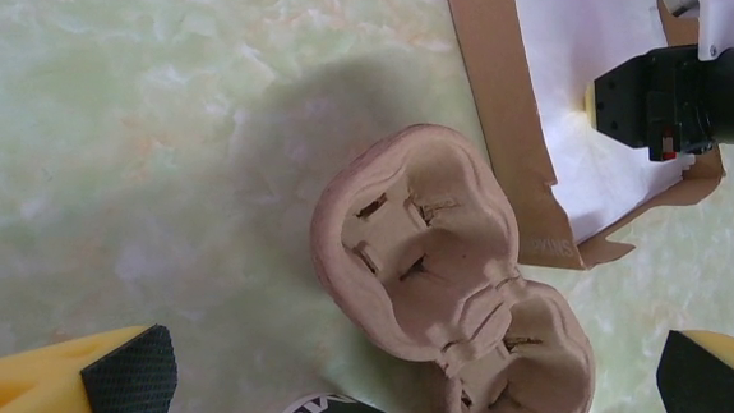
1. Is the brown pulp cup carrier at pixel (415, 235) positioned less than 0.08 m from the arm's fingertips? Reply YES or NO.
NO
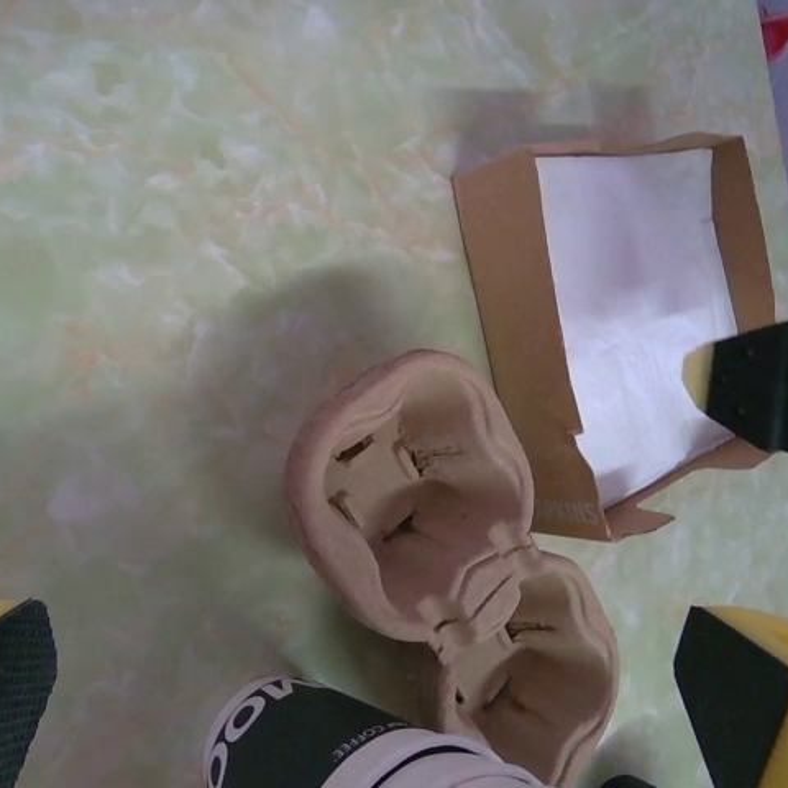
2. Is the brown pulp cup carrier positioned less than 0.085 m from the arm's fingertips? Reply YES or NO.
NO
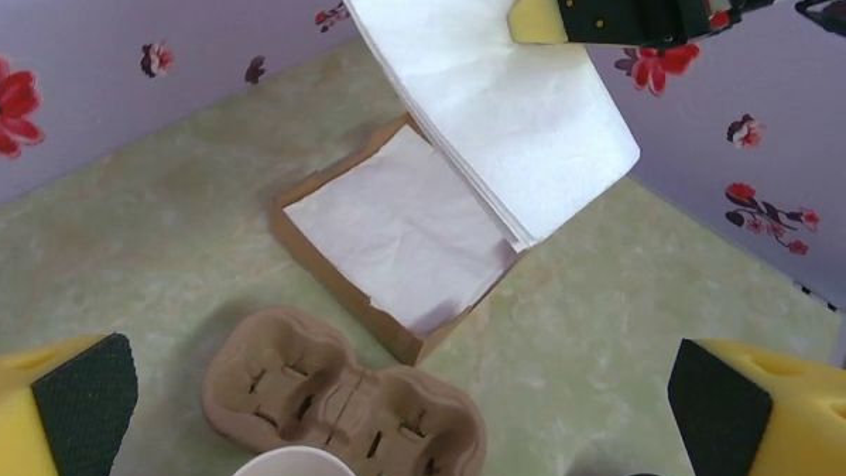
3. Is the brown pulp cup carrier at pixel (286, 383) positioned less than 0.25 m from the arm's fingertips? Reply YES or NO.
NO
